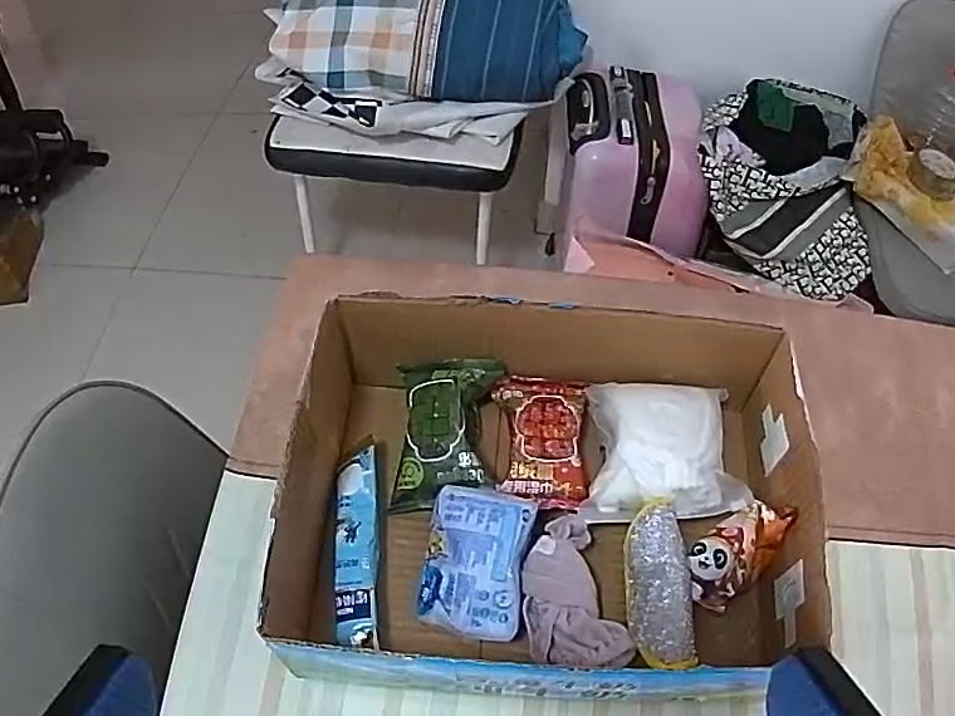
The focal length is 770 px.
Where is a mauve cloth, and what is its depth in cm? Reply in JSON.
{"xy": [564, 604], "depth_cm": 48.1}
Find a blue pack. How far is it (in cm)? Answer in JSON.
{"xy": [476, 579], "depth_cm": 48.2}
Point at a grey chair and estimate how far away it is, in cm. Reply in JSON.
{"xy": [74, 529], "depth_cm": 48.0}
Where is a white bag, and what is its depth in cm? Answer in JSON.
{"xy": [659, 449], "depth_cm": 51.6}
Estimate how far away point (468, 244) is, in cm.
166.3
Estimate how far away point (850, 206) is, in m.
1.157
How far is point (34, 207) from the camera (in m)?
1.768
